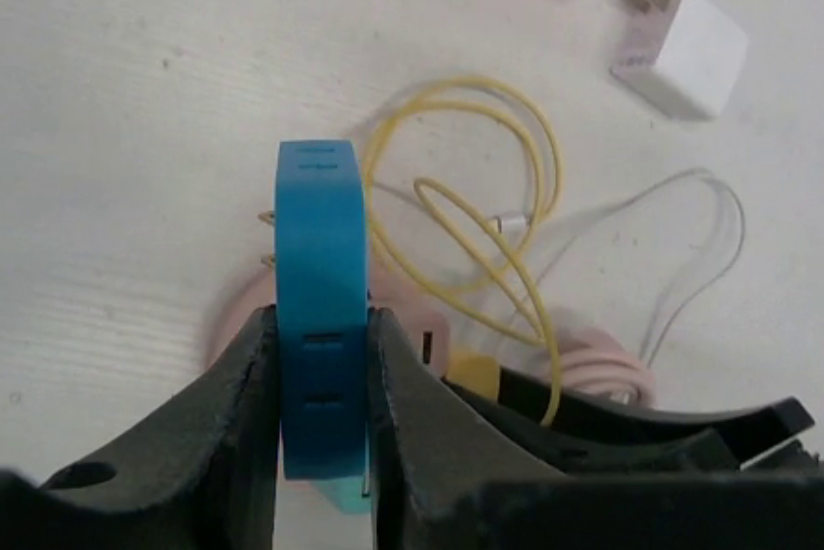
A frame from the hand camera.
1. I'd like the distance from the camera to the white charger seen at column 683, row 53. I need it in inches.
Around 14.4 inches.
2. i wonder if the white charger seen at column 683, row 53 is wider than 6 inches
No.
